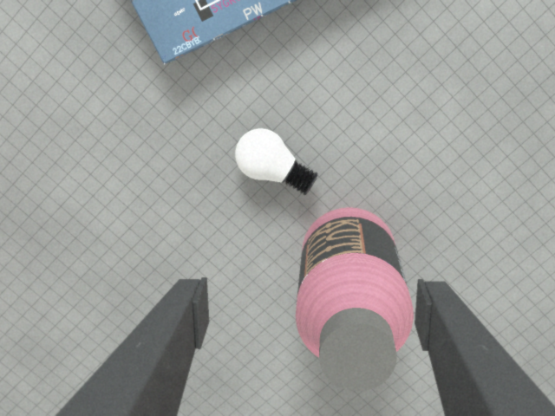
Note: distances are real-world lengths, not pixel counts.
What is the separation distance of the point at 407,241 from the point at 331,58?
10.6cm

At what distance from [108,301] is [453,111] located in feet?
0.717

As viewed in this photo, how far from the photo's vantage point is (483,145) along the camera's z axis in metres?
0.317

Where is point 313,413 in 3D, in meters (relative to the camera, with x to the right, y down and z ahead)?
(0.022, 0.125, 0.376)

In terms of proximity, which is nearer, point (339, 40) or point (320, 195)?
point (339, 40)

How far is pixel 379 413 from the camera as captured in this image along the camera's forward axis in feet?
1.221

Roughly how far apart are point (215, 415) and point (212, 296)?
3.15 inches

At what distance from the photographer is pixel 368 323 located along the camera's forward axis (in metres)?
0.235

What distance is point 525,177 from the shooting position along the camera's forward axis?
0.320 meters

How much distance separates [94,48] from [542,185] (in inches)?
9.51

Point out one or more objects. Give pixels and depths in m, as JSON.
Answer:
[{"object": "bottle", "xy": [353, 298], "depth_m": 0.250}, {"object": "bulb", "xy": [271, 160], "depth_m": 0.303}]

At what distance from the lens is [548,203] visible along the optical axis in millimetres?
324

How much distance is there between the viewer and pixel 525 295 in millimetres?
341

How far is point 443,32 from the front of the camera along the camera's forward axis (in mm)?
301

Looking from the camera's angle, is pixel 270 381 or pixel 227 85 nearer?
pixel 227 85

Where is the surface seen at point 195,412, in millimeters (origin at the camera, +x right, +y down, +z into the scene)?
(-50, 124, 381)

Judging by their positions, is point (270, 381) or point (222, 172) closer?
point (222, 172)

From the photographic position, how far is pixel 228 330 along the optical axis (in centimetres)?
36.2
